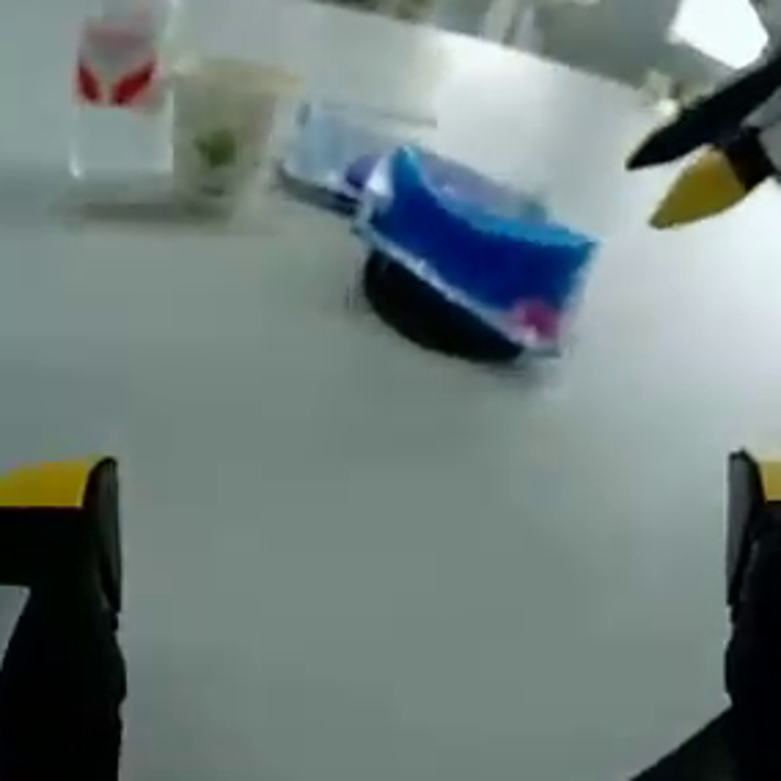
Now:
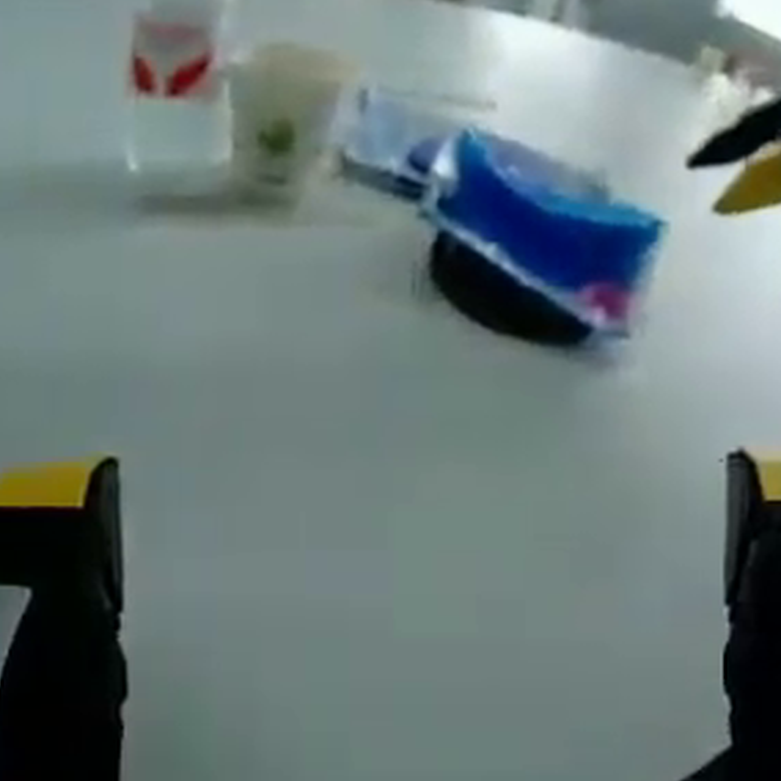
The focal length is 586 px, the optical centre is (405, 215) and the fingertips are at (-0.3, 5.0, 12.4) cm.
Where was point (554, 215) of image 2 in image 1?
[487, 234]
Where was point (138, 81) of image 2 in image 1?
[84, 88]
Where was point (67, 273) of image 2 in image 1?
[10, 276]
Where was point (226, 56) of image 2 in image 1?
[170, 65]
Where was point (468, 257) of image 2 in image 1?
[400, 274]
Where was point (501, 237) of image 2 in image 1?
[432, 255]
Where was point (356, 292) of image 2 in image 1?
[292, 305]
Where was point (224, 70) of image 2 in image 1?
[167, 79]
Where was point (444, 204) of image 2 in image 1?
[377, 221]
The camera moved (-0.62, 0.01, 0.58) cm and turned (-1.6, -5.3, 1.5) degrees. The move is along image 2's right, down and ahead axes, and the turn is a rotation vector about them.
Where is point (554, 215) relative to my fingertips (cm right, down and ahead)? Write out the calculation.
Same point in image 1: (487, 234)
Lens distortion: too large to triangulate
Depth ≈ 30.9 cm
Right of the camera = (x - centre x) · depth / focal length = (554 - 405) · 30.9 / 586 = 7.9 cm
Down from the camera = (y - centre y) · depth / focal length = (215 - 215) · 30.9 / 586 = 0.0 cm
From the fingertips = (right, down, depth) - fingertips = (7.9, 0.0, 30.9) - (-0.3, 5.0, 12.4) = (8.2, -5.0, 18.5) cm
Would closing now pinch that exact spot? no
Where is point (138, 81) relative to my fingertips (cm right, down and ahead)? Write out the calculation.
Same point in image 1: (84, 88)
Lens distortion: too large to triangulate
Depth ≈ 28.5 cm
Right of the camera ≈ -14.3 cm
Down from the camera ≈ -7.2 cm
From the fingertips = (right, down, depth) - fingertips = (-14.3, -7.2, 28.5) - (-0.3, 5.0, 12.4) = (-14.0, -12.2, 16.1) cm
Would closing now pinch that exact spot? no
